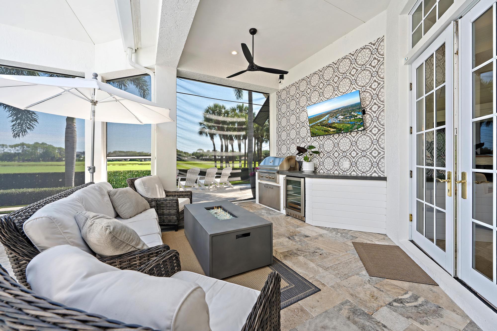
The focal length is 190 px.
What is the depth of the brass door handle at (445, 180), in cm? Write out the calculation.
Opposite edges: (449, 171), (449, 196)
Real size ≈ 26.1 cm
Apparent size = 196 − 171 = 25 px
Distance from the camera = focal length × real size ÷ apparent size = 190 × 26.1 ÷ 25 = 198.4 cm
